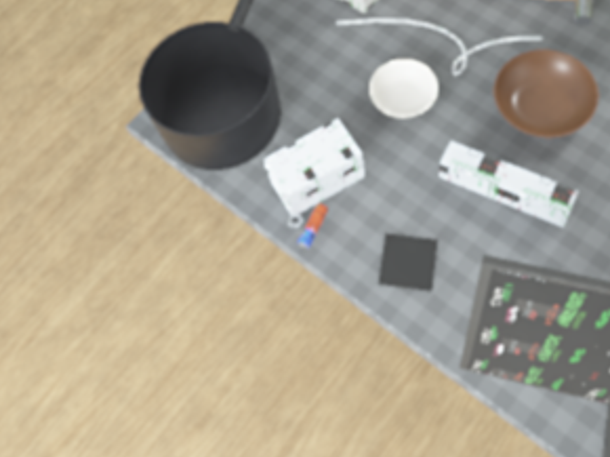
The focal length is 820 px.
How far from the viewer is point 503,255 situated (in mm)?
1158

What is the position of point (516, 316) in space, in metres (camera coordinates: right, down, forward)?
(0.197, 0.081, 0.774)

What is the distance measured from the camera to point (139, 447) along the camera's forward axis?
1930 millimetres

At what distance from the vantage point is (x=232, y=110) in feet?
4.248

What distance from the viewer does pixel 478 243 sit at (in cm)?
116.9

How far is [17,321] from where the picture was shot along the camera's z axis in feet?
6.826

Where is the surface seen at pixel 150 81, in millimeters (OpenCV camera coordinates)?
(-235, -224, 1243)

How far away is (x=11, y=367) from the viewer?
6.683ft

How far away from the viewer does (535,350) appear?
2.814 ft

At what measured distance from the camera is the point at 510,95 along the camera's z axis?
4.076 ft
